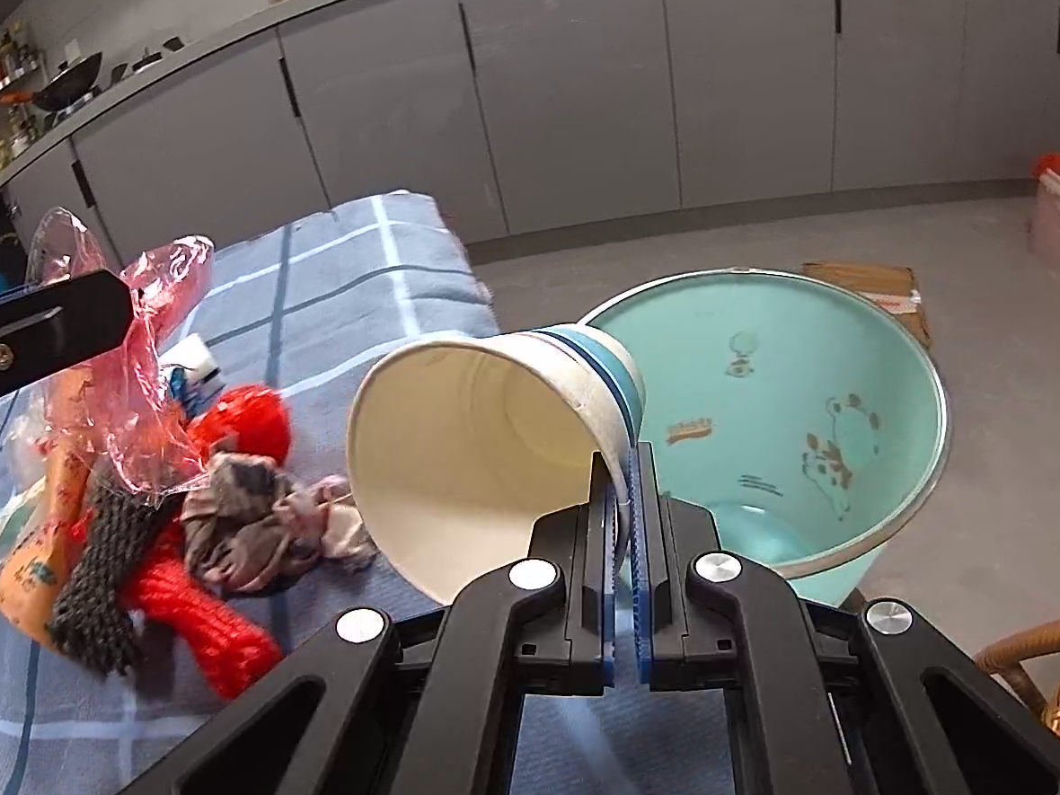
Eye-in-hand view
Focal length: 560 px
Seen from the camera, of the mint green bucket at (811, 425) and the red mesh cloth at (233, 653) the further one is the mint green bucket.
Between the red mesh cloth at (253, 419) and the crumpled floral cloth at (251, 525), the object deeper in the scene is the red mesh cloth.
